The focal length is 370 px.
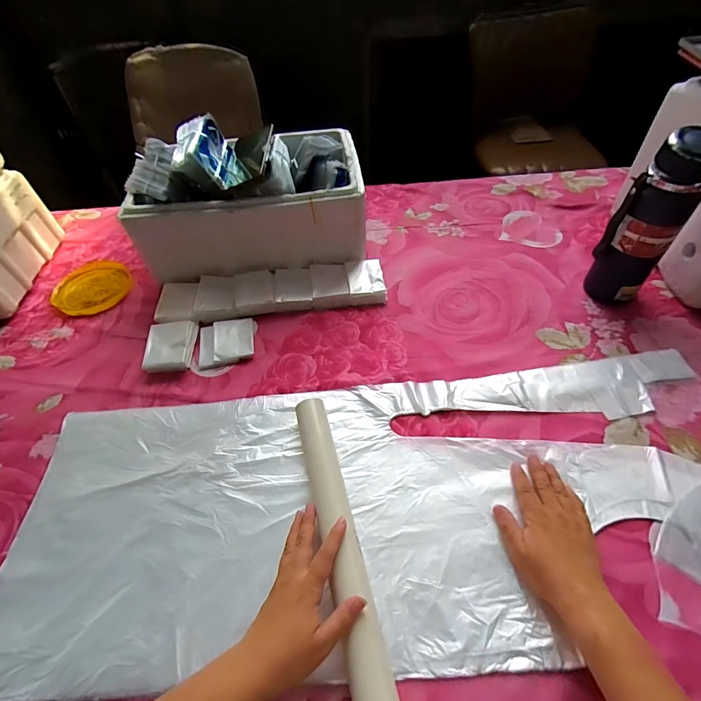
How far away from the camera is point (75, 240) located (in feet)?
2.65

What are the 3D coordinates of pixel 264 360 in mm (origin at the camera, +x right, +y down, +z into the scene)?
(-135, 16, 585)

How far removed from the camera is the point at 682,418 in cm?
47.8

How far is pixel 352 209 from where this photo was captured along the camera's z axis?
0.61m

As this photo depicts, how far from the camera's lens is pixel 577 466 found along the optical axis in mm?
449

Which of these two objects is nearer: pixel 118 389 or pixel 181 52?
pixel 118 389

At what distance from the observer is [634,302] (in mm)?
603

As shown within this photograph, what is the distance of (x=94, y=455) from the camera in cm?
50.0

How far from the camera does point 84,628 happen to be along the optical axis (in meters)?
0.39

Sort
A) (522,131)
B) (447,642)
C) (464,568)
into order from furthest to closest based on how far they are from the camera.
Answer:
(522,131) → (464,568) → (447,642)

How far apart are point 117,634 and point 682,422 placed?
0.69m

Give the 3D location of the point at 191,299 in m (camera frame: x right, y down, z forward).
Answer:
(-0.272, -0.088, 0.642)

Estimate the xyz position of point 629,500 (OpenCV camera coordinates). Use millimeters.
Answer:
(315, 169, 422)

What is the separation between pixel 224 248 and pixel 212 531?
471 mm

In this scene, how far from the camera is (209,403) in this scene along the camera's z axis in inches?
21.41

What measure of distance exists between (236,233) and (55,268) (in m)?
0.41

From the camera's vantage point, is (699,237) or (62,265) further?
(62,265)

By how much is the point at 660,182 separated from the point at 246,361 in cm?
61.7

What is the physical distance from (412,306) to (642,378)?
34.0 cm

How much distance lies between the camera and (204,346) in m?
0.60

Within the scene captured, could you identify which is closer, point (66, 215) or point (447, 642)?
point (447, 642)

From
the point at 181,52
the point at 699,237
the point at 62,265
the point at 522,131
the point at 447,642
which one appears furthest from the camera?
the point at 522,131

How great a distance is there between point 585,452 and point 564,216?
20.20 inches
